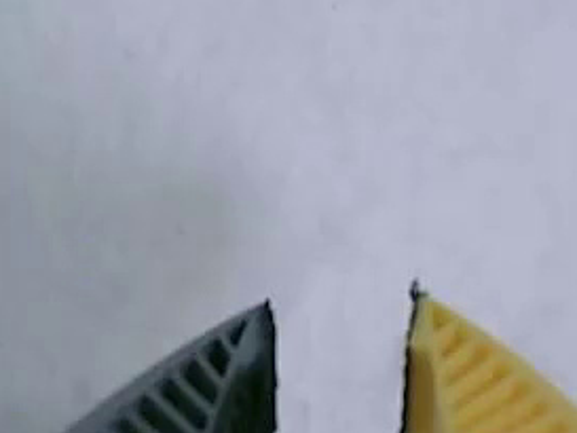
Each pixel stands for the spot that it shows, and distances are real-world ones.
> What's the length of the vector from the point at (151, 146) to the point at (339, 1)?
approximately 1.8 inches
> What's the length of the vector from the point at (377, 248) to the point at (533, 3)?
approximately 2.2 inches
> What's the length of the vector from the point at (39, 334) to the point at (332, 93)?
approximately 2.6 inches
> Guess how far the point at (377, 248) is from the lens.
approximately 6.7 inches
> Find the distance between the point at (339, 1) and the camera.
approximately 7.0 inches
